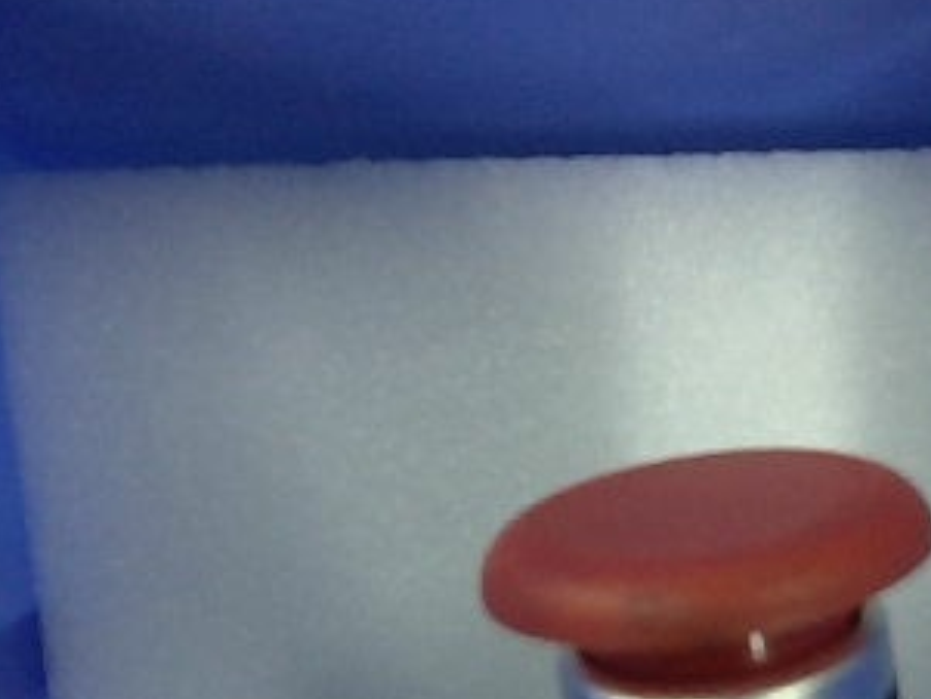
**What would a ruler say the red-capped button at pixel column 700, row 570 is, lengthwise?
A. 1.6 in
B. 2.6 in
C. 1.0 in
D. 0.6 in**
A.

